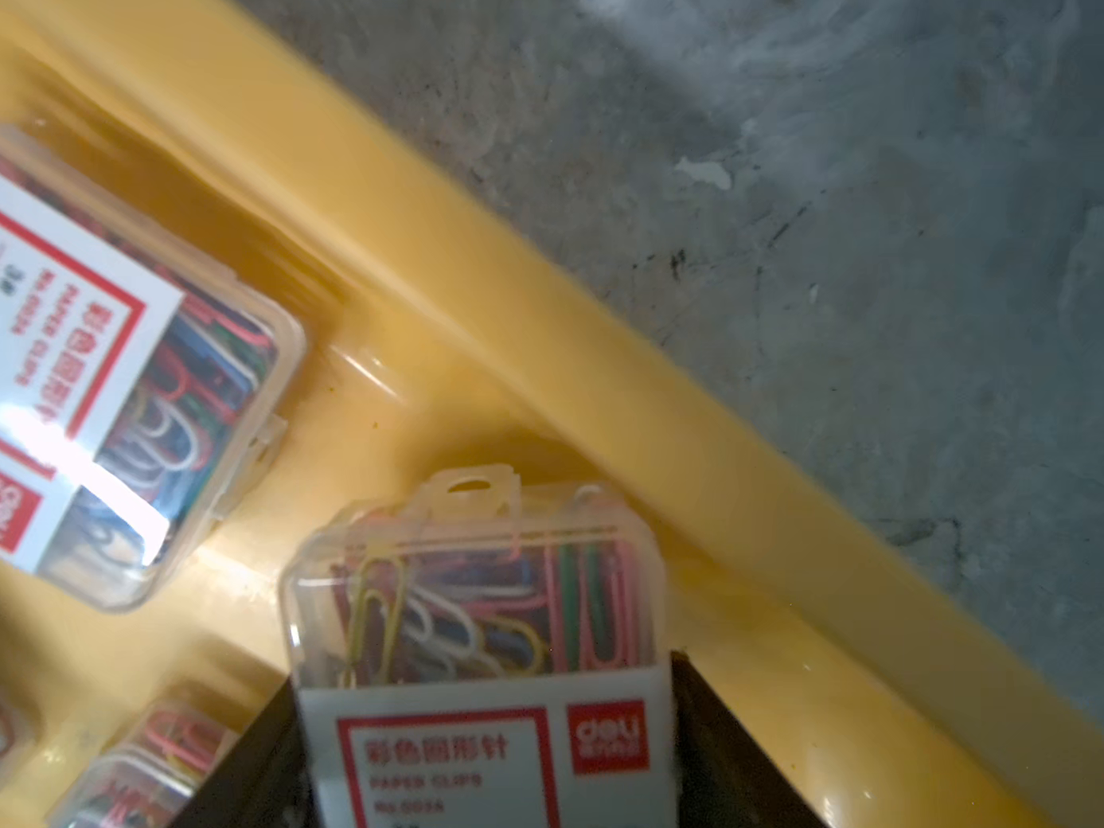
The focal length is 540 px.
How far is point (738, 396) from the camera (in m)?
0.114
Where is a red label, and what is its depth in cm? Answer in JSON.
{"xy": [606, 728], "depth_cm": 7.3}
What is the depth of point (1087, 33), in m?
0.105
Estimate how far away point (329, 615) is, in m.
0.073
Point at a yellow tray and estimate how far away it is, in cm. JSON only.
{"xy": [415, 349], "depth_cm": 10.1}
